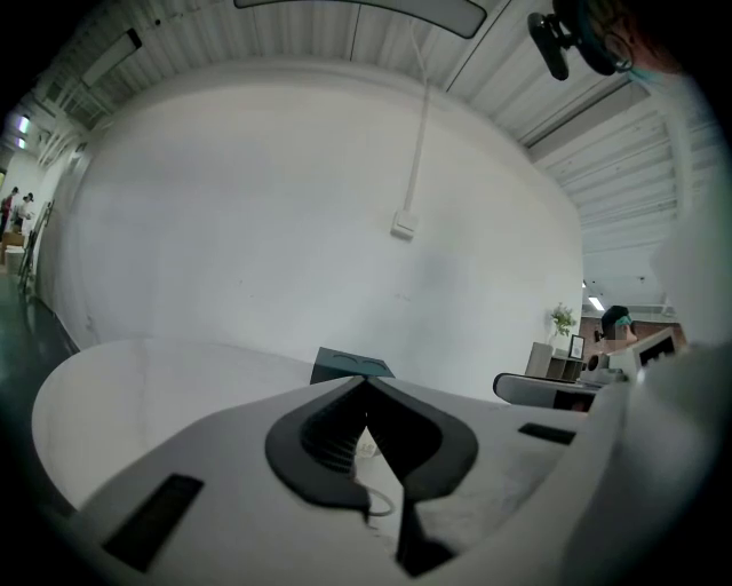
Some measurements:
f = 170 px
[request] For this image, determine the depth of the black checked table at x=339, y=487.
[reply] No black checked table in view, so I can't say.
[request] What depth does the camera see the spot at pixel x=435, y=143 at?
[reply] The depth is 698 millimetres.
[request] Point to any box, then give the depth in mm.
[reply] x=352, y=363, 511 millimetres
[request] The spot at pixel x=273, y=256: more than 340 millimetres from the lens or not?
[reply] Yes.
